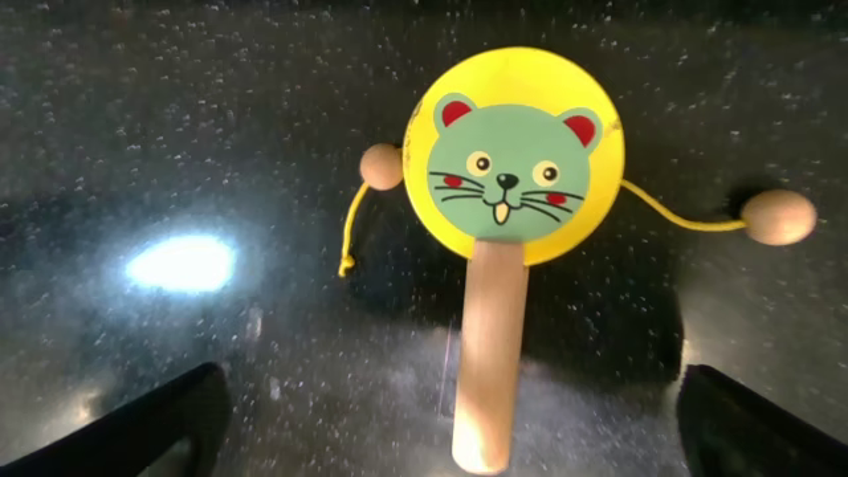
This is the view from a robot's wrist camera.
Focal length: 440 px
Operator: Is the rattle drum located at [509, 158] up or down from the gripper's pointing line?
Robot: Up
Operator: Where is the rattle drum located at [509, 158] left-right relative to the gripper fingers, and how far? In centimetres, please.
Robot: 1.8 centimetres to the right
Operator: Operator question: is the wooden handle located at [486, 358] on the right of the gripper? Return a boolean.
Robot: True
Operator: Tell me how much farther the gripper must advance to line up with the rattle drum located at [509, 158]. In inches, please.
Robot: 0.8 inches
